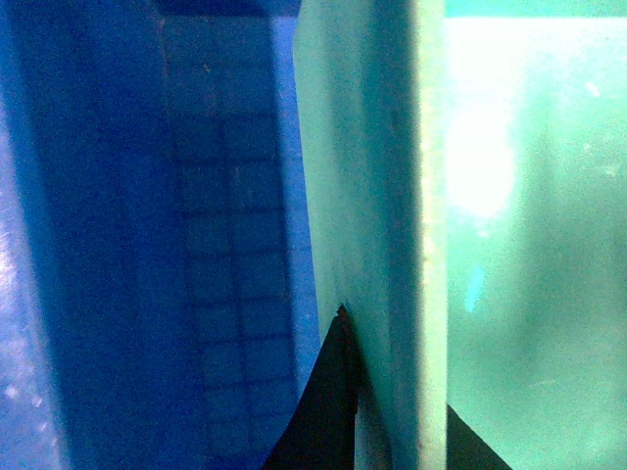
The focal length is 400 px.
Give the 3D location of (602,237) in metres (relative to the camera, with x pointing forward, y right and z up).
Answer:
(0.174, 0.123, 0.003)

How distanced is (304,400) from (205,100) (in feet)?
0.647

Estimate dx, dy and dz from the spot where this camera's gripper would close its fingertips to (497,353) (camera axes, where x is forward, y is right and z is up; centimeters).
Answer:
(7.3, 6.7, -2.5)

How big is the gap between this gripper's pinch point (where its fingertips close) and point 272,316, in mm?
159

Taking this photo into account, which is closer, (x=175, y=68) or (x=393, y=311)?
(x=393, y=311)

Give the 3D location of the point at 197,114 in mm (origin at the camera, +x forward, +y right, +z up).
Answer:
(223, -71, 74)

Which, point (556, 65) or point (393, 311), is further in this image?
point (556, 65)

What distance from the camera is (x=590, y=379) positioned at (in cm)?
18.1

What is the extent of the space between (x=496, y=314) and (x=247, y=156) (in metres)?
0.156

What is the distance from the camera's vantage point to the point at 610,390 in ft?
0.598

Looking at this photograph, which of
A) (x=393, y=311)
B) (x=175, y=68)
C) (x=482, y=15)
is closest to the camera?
(x=393, y=311)

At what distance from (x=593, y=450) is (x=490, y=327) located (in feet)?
0.273

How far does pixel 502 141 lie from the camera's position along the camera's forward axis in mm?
165

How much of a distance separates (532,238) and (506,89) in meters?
0.063

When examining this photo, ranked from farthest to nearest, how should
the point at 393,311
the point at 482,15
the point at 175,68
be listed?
the point at 175,68 > the point at 482,15 > the point at 393,311

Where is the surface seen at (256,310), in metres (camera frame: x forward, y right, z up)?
(0.249, -0.042, -0.042)

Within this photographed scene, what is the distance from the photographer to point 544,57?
0.159 meters

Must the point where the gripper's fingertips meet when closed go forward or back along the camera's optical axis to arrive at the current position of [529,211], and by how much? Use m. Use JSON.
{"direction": "forward", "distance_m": 0.069}

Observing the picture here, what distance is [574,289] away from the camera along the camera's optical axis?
0.574 ft

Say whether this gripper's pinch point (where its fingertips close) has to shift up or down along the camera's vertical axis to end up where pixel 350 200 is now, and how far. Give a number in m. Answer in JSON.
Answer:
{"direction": "up", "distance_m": 0.032}

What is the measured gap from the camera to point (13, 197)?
0.289 ft

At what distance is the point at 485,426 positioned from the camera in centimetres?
17.5

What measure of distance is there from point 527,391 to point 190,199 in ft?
0.653

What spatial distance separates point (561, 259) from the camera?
6.81 inches

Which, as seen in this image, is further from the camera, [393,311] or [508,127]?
[508,127]

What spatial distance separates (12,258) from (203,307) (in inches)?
6.22

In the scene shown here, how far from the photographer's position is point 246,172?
232mm
